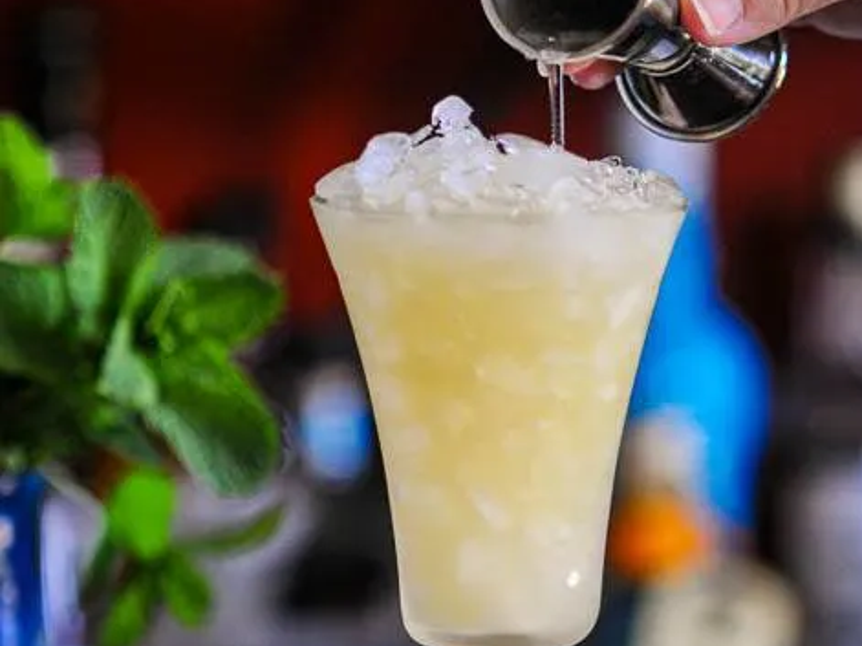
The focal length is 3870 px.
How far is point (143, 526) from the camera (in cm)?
94.2
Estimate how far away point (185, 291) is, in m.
0.912
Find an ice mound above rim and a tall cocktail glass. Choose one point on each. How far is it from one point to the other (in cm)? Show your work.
Ice mound above rim: at (487, 176), depth ≈ 74.4 cm
Tall cocktail glass: at (496, 506), depth ≈ 77.1 cm
Offset in the image plane ≈ 6.4 cm
Depth offset = 77.1 − 74.4 = 2.7 cm
Straight-line distance = √(offset in the image plane² + depth offset²) = √(6.4² + 2.7²) = 6.9 cm
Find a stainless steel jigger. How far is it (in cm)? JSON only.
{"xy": [615, 8], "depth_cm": 77.5}
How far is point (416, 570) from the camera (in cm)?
78.6
